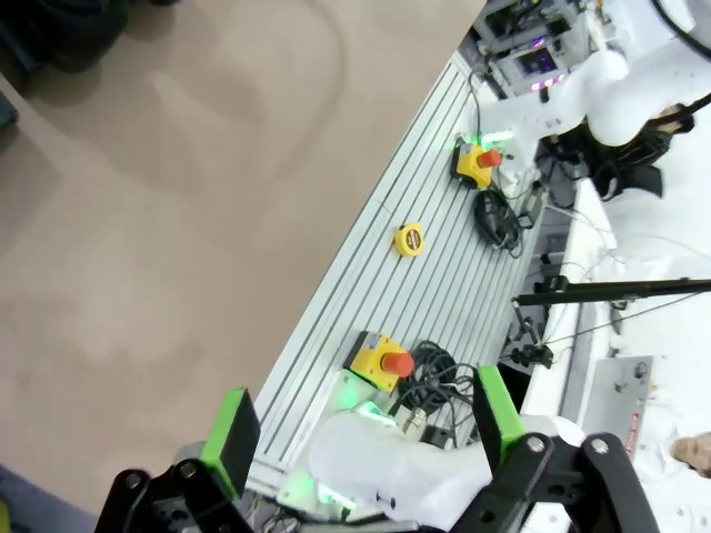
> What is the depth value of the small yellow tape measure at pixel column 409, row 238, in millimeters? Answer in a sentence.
The camera is separated from the small yellow tape measure at pixel column 409, row 238 by 746 mm.
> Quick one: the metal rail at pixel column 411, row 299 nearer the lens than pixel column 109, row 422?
No
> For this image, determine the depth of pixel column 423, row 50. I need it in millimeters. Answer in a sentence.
The z-distance from the camera to pixel column 423, row 50 is 621 mm.
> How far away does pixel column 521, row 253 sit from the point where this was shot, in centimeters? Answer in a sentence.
The camera sees pixel column 521, row 253 at a depth of 101.6 cm.
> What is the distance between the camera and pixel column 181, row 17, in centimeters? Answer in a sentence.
Looking through the camera, pixel column 181, row 17 is about 36.4 cm away.
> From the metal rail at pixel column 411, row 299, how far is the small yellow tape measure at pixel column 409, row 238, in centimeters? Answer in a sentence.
The vector from the metal rail at pixel column 411, row 299 to the small yellow tape measure at pixel column 409, row 238 has a length of 11.7 cm.
